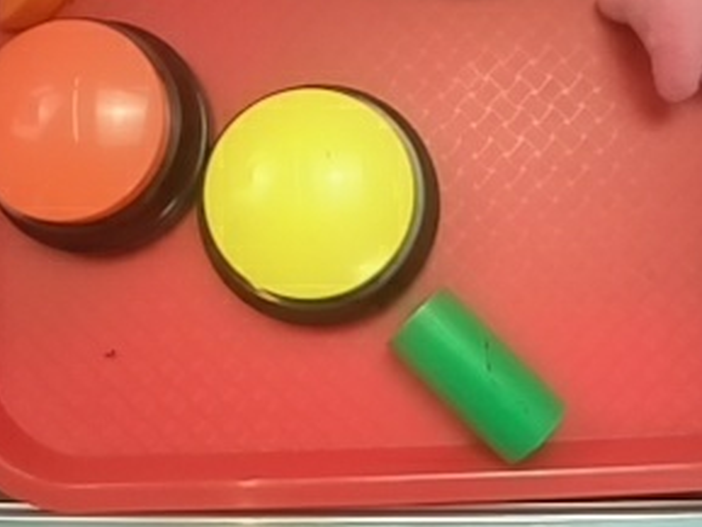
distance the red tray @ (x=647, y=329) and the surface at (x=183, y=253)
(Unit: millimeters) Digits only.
173
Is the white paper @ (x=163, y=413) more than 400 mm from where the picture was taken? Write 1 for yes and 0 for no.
Not in frame.
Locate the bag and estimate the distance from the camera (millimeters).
Can't see any bag.
